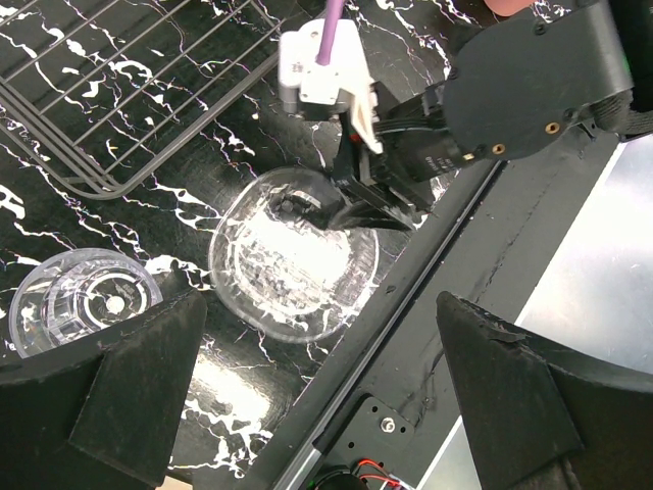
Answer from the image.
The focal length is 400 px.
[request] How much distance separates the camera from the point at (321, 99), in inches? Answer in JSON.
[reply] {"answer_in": 8.4}
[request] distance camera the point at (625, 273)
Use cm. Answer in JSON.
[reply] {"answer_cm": 51.3}
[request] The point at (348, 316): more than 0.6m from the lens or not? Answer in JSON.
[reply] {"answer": false}
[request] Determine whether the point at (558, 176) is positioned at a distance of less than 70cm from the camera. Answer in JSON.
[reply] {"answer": true}
